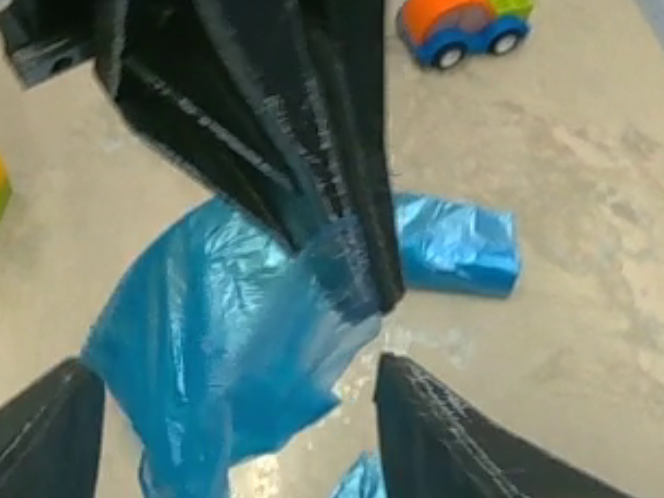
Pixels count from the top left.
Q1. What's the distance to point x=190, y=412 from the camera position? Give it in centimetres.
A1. 17.5

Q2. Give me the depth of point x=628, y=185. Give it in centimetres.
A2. 64.7

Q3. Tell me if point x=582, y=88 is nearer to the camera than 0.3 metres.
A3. No

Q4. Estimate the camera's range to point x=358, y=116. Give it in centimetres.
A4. 17.5

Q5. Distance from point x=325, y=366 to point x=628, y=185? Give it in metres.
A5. 0.498

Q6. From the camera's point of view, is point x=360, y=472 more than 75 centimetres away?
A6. No

